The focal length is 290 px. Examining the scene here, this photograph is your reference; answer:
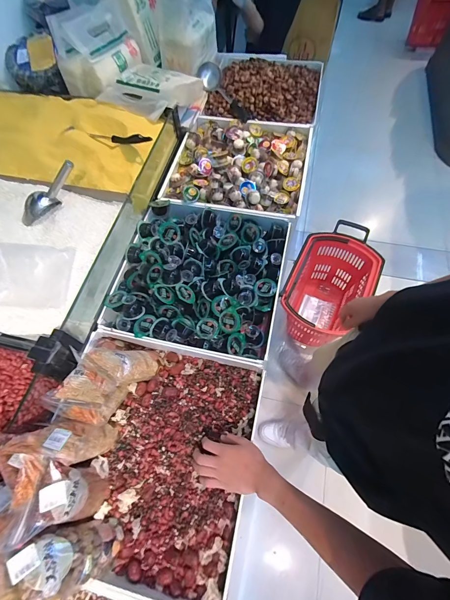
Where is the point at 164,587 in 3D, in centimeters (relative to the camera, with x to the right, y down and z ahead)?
(-10.3, 49.0, 49.2)

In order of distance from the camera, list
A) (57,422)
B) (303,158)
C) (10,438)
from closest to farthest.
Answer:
1. (10,438)
2. (57,422)
3. (303,158)

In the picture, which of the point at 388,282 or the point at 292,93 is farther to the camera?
the point at 388,282

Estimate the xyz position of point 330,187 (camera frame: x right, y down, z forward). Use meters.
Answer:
(0.812, -0.865, 2.219)

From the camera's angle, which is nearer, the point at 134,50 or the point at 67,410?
the point at 67,410

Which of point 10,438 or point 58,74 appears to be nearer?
point 10,438

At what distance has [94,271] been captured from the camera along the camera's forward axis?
66.1 cm

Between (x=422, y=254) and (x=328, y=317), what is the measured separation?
2.407 ft

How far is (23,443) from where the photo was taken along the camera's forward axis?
0.466 metres

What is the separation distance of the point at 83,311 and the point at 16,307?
12.4cm

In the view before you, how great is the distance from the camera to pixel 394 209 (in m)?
2.111

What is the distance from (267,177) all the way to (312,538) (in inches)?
33.99

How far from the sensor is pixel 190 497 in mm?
556

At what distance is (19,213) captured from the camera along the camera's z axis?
0.690 meters

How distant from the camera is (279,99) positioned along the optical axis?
1030 mm

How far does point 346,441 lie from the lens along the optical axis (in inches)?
16.01

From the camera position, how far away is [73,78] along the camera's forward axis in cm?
97.4

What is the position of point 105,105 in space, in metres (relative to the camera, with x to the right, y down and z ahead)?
(-0.374, -0.607, 0.904)

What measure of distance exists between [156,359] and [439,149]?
2.543 meters

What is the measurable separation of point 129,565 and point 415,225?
7.938 feet

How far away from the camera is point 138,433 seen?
59.9cm

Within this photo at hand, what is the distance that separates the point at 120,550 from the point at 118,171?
83.3 centimetres

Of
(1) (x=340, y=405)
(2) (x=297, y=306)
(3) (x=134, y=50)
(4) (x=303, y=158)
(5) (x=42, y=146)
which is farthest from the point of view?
(2) (x=297, y=306)
